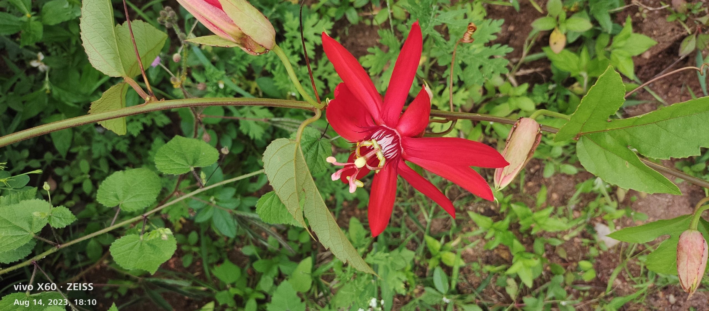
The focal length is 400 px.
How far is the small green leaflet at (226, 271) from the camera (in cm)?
35.8
